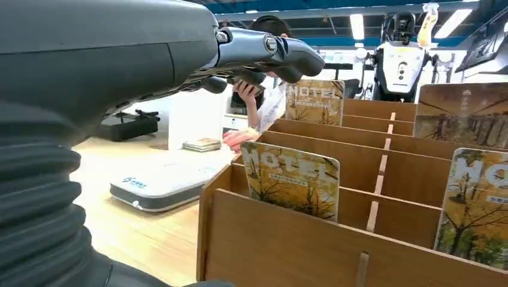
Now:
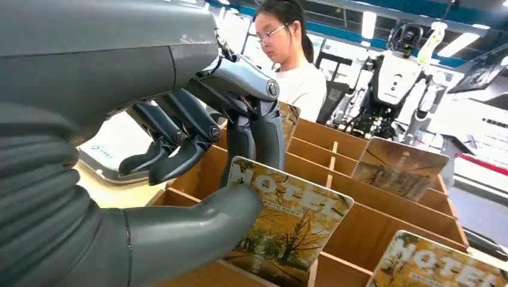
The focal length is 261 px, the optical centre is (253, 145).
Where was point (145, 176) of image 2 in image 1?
[183, 200]
